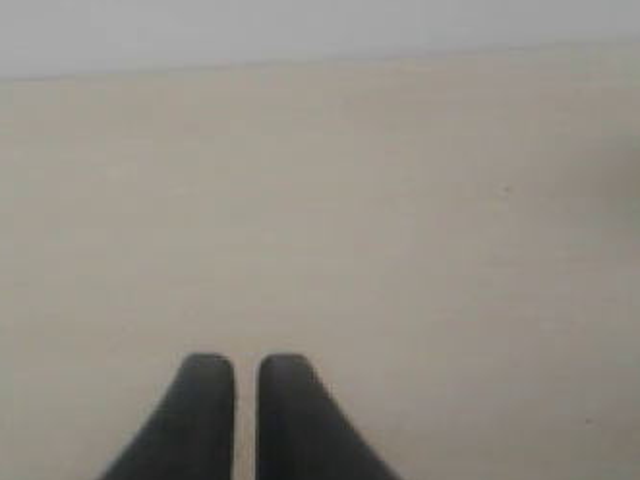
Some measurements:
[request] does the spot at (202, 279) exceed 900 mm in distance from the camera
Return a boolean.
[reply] False
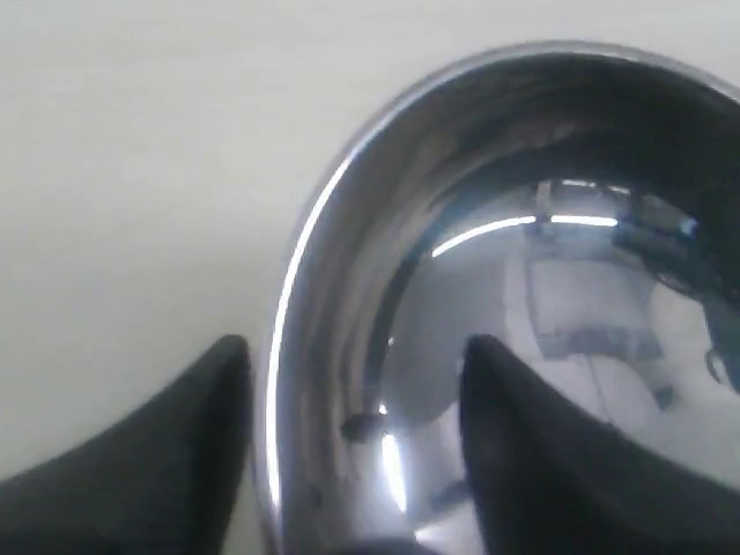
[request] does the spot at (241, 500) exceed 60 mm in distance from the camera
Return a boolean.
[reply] True
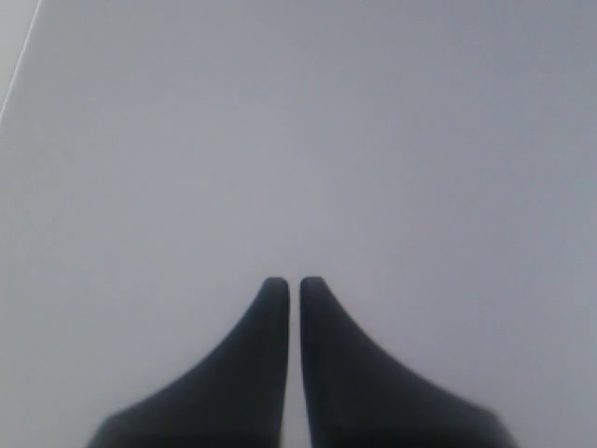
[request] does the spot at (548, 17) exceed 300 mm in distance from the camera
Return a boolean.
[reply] True
